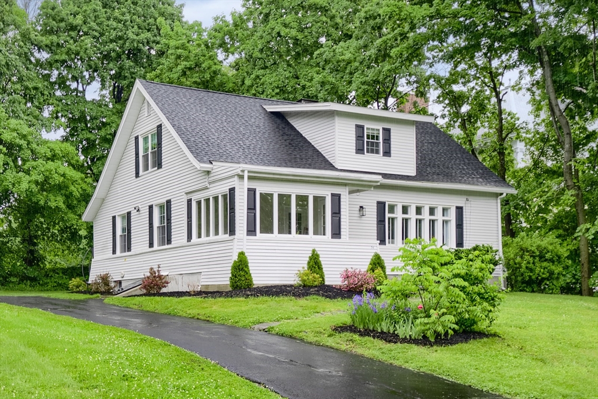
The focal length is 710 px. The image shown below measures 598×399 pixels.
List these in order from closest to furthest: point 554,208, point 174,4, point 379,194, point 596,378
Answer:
point 596,378 < point 379,194 < point 554,208 < point 174,4

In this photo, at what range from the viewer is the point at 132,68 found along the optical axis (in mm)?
37719

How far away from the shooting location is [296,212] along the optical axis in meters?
21.8

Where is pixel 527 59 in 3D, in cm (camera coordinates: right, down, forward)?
(831, -507, 2580)

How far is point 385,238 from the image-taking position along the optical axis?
2431 cm

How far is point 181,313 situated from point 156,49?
24.4 meters

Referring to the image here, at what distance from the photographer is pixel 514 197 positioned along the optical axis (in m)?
31.2

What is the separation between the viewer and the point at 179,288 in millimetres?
22766

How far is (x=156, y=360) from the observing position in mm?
9859

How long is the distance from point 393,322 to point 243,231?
8.17 metres

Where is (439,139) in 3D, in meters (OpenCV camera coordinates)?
(5.82, -2.47, 29.44)

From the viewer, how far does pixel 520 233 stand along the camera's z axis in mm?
31297

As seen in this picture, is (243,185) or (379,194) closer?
(243,185)

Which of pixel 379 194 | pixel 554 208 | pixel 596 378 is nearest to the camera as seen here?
pixel 596 378

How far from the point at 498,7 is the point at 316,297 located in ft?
45.0

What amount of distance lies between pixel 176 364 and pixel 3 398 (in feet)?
8.37

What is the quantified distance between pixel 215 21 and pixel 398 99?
444 inches

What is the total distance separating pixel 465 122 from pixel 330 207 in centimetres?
1624

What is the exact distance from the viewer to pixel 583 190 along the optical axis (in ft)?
87.7

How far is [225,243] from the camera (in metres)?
20.8

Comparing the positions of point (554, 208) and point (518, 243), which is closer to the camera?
point (518, 243)

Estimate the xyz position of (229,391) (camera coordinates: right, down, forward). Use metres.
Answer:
(-0.85, 2.34, 8.66)

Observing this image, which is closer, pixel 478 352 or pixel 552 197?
pixel 478 352
